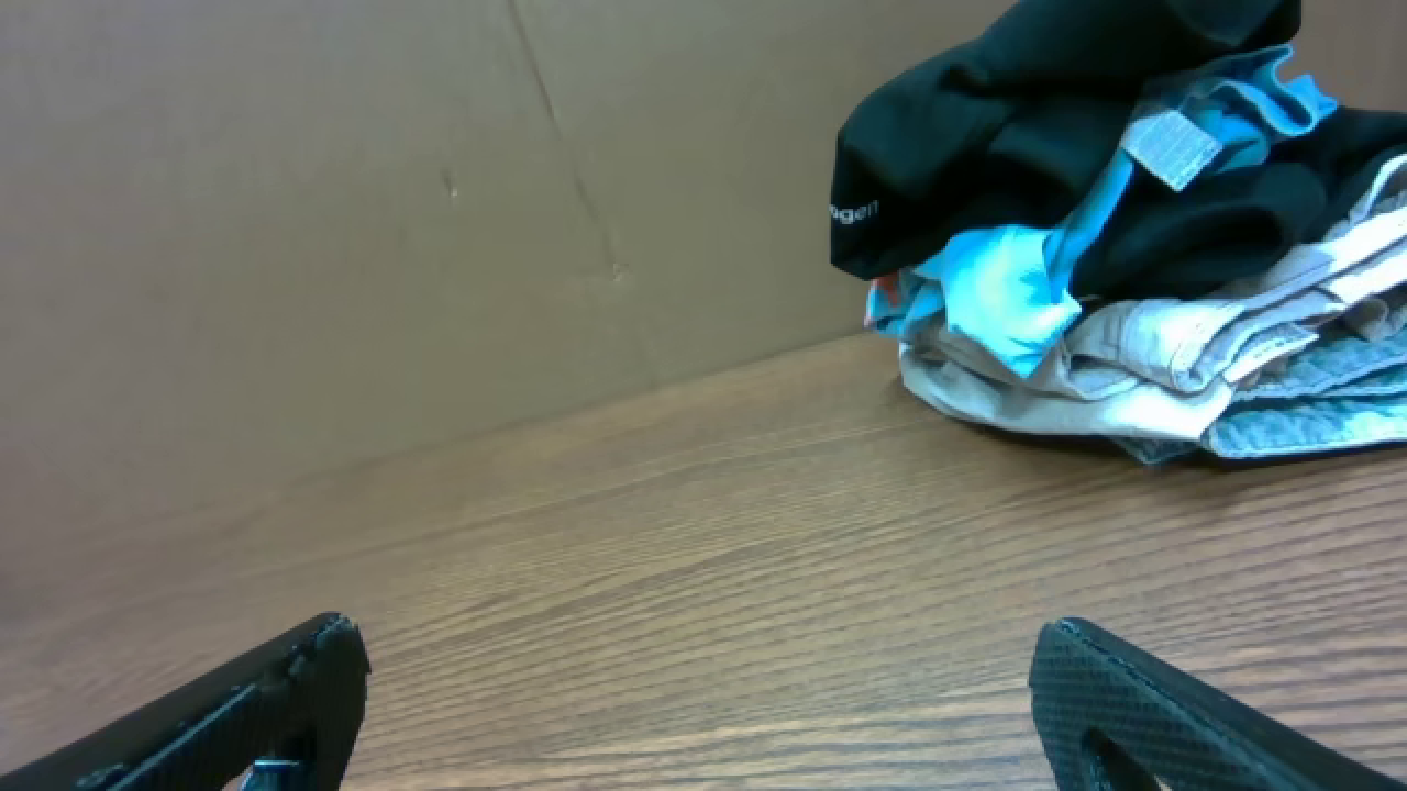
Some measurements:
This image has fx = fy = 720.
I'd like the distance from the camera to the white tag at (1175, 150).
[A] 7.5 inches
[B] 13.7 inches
[B]
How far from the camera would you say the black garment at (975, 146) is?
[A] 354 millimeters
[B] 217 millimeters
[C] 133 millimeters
[A]
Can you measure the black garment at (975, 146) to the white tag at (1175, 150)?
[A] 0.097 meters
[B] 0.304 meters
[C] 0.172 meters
[A]
